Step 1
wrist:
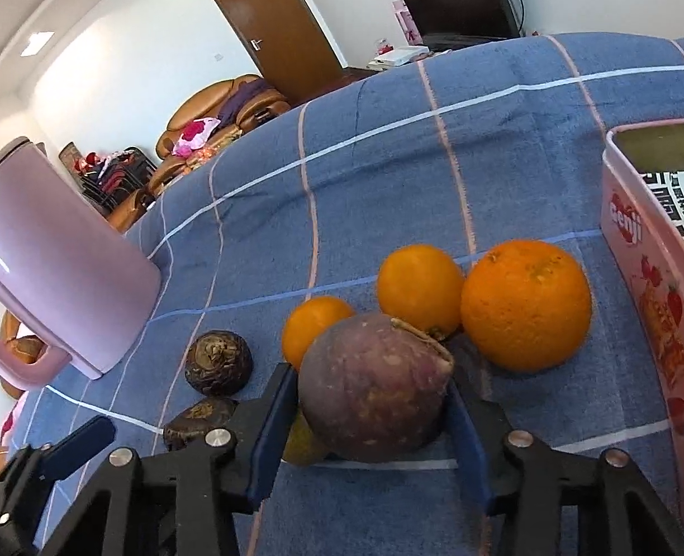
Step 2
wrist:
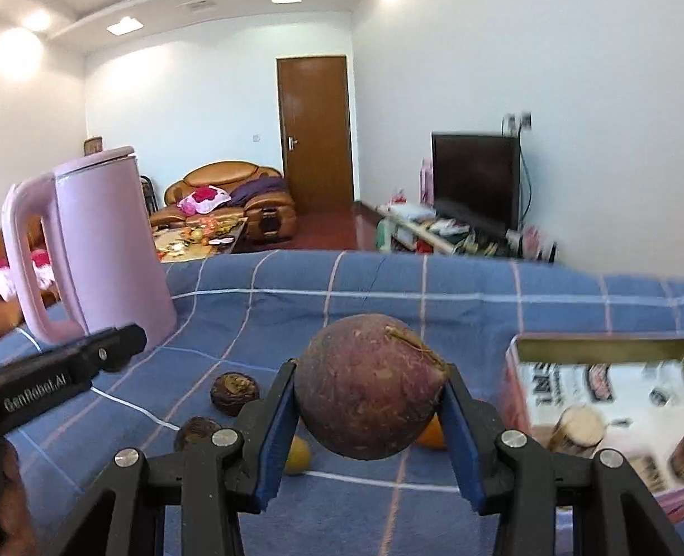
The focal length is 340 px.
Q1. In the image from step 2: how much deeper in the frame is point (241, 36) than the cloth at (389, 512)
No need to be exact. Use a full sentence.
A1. The depth of point (241, 36) exceeds that of the cloth at (389, 512) by 322cm.

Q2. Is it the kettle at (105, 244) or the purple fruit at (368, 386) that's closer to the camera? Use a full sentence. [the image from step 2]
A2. Checking the kettle at (105, 244) against the purple fruit at (368, 386), the one with less depth is the purple fruit.

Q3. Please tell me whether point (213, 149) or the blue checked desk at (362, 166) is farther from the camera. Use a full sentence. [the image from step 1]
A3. Between point (213, 149) and the blue checked desk at (362, 166), the greater distance from the camera belongs to point (213, 149).

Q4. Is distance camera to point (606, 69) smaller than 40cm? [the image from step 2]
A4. no

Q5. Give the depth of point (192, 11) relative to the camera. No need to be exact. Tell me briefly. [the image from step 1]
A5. Measured from the camera, point (192, 11) is 272cm away.

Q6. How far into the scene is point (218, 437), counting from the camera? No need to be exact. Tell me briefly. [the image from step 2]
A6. Point (218, 437) lies at roughly 8cm from the camera.

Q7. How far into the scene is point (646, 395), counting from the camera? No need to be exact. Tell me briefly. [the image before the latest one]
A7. Point (646, 395) appears at a camera distance of 8cm.

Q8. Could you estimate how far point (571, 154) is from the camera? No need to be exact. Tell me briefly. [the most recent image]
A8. The range from the camera to point (571, 154) is 111cm.

